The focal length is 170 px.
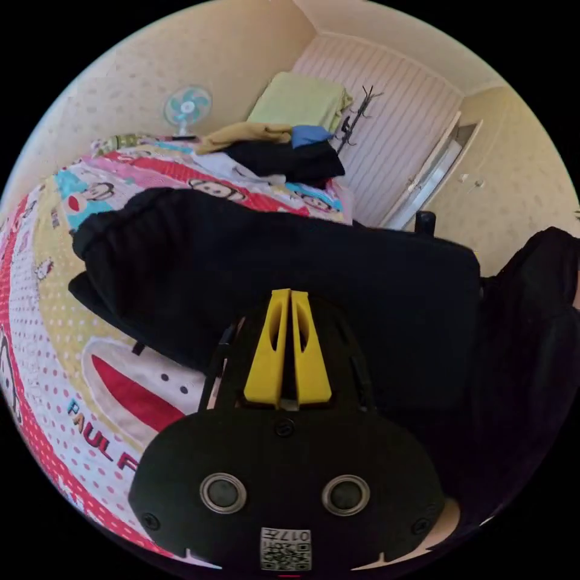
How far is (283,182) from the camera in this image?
676 millimetres

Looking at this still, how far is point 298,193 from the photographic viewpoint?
713 millimetres

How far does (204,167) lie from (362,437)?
86.4cm

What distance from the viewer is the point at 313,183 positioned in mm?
789

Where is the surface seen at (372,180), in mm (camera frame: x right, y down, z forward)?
(1299, -1889, 2243)

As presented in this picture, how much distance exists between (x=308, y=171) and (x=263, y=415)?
910mm

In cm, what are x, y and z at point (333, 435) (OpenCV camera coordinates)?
(1.3, 4.4, 4.3)

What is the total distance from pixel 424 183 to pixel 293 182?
1.793 metres

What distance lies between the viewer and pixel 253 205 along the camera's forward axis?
17.56 inches

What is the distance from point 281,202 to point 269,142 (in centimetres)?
32.5

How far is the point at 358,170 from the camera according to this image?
2.173m

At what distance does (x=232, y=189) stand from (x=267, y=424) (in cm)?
62.0

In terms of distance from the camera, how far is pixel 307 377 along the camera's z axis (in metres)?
0.068

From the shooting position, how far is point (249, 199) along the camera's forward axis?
0.467 m

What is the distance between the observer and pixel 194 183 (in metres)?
0.444

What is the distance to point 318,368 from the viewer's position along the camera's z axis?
0.071 metres

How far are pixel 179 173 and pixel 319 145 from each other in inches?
25.26

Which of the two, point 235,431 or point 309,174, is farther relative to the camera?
point 309,174

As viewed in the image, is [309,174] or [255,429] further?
[309,174]

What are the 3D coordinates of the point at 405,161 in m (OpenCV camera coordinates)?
(1.732, -2.082, 1.789)

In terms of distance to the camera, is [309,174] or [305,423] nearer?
[305,423]
